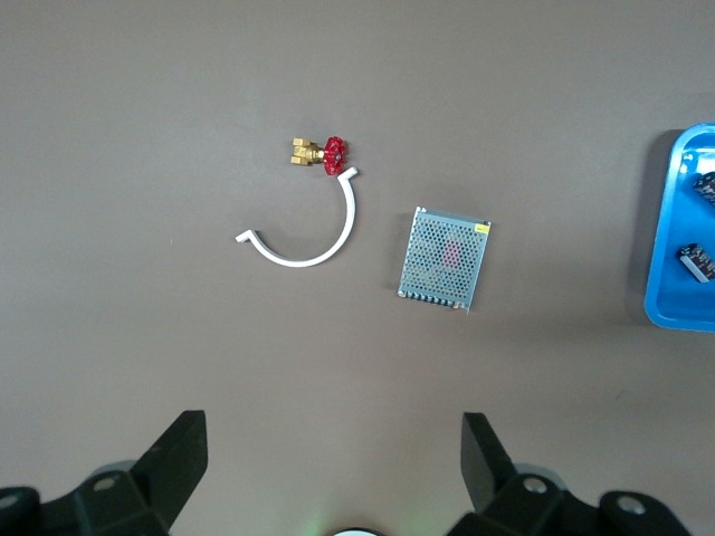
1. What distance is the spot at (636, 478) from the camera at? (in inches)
25.5
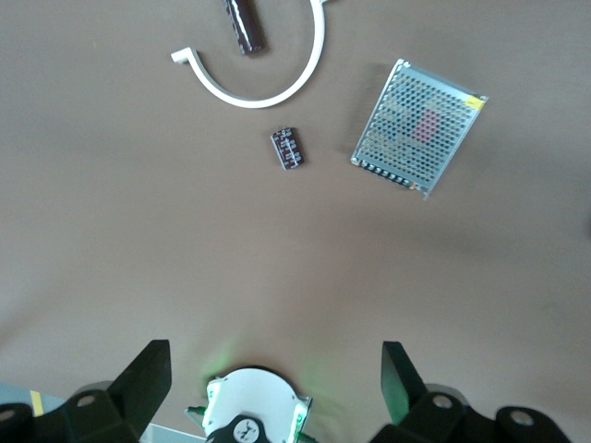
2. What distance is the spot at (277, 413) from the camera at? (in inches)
23.5
